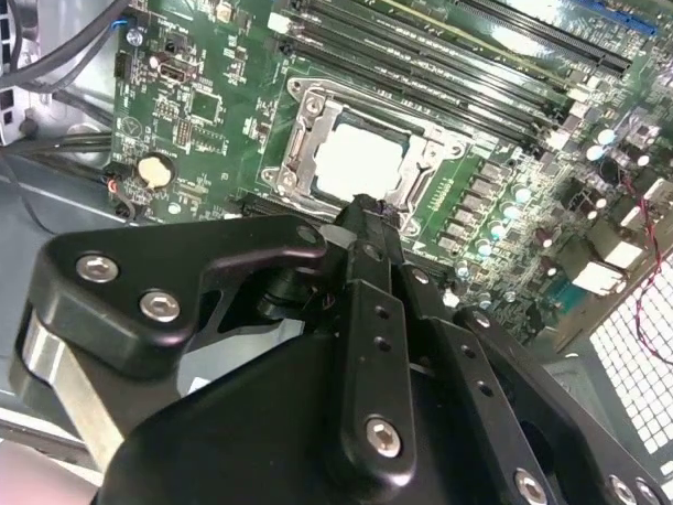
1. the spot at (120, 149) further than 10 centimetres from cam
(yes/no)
Yes
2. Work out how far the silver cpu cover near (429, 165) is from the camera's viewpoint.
24.4 centimetres
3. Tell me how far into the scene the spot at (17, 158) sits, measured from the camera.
28.8 centimetres
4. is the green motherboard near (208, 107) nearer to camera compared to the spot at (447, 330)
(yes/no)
No
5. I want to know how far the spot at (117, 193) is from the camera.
26.0 centimetres
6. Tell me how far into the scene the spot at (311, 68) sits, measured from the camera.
22.5 centimetres
